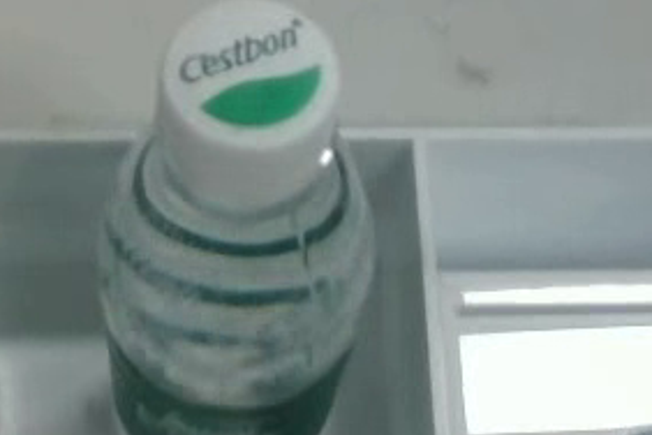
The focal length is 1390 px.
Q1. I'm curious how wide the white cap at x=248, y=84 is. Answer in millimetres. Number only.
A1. 30

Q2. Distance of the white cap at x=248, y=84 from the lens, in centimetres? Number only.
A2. 23.8

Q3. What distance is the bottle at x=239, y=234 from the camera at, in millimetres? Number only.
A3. 263

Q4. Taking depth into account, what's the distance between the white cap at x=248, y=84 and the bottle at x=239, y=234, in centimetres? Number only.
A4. 3.6

